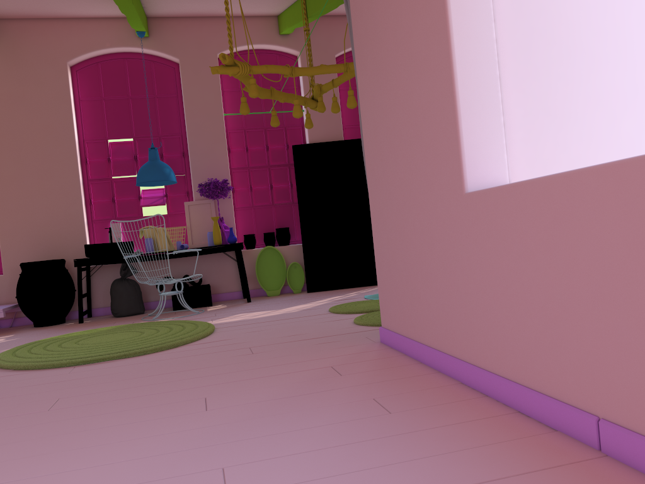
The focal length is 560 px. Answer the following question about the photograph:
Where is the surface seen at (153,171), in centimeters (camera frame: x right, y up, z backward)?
(-215, 98, -711)

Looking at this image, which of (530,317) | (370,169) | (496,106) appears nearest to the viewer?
(530,317)

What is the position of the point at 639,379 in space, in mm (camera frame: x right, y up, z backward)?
(935, -387, -1649)

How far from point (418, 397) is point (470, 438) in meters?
0.56

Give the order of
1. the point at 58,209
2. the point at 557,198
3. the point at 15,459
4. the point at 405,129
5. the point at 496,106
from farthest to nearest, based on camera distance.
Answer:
the point at 58,209
the point at 405,129
the point at 496,106
the point at 15,459
the point at 557,198

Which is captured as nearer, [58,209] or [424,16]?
[424,16]

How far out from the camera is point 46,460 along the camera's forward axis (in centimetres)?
226

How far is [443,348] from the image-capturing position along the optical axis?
297 centimetres

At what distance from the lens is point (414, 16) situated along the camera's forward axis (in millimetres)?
2897

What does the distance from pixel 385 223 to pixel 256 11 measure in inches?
208

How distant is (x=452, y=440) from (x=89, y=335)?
4.43 m

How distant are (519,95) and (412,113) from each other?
1.87ft

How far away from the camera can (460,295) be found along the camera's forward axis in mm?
2721

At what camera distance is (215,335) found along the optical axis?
5033 mm

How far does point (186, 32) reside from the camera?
8.04 metres

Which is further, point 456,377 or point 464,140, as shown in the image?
point 456,377

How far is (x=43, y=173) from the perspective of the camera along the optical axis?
7614mm

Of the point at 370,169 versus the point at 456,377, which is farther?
the point at 370,169

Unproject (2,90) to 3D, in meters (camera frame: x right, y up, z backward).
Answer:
(-4.29, 2.12, -7.50)

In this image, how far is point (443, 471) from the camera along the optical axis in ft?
5.91

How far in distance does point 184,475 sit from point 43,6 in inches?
260

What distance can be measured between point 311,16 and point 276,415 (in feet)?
16.9

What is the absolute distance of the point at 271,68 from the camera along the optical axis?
5.24m
